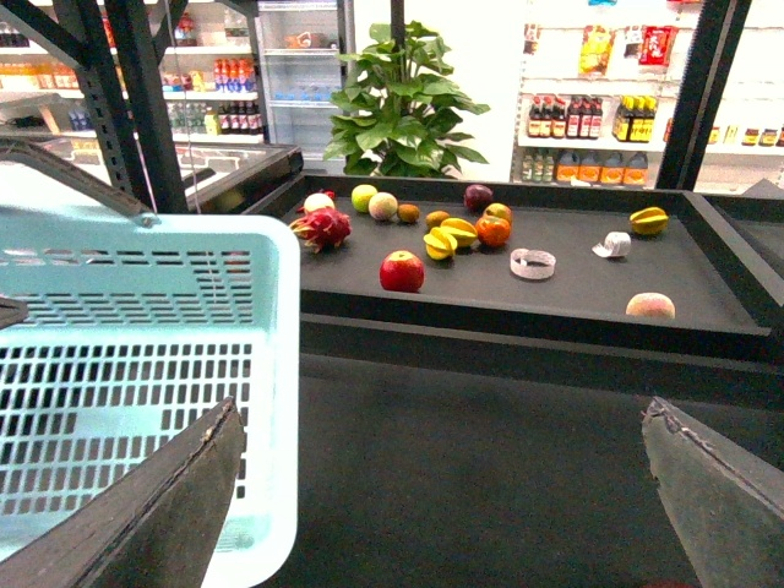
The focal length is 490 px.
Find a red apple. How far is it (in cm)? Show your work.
Pixel: (402, 271)
Opposite edges: (379, 271), (424, 271)
Apparent size = 424 - 379 = 45 px
Physical size ~ 9.6 cm
Distance from the camera = focal length * physical size / apparent size = 490 * 9.6 / 45 = 104.5 cm
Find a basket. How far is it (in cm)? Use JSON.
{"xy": [136, 319], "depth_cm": 51.1}
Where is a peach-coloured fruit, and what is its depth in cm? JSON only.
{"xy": [649, 306], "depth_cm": 87.3}
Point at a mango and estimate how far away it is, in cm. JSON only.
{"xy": [647, 219], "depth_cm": 126.0}
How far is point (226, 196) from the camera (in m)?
1.22
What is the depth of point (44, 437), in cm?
47.2
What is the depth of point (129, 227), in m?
0.40
